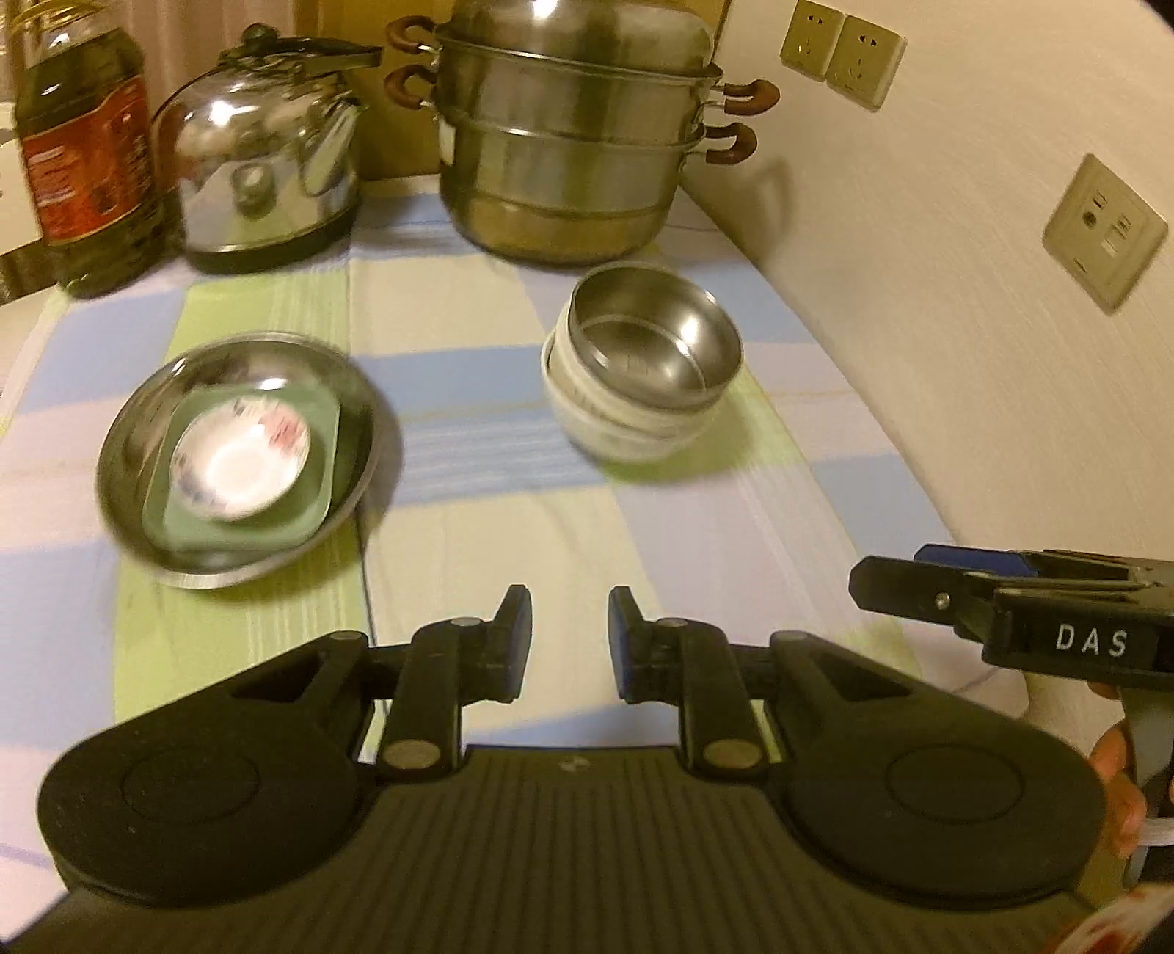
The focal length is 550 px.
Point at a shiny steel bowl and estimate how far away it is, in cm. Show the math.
Location: (654, 336)
Edges: (572, 294), (732, 379)
Size in the image = √((732 − 572)² + (379 − 294)²) = 181 px
Actual size ≈ 11.6 cm
Distance from the camera = focal length × actual size / size in the image = 550 × 11.6 / 181 = 35.2 cm
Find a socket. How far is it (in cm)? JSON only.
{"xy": [866, 57], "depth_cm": 37.3}
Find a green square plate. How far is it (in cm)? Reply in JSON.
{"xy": [169, 525], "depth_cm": 29.1}
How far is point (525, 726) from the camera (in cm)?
27.1
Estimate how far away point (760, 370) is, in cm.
49.2
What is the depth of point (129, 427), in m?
0.298
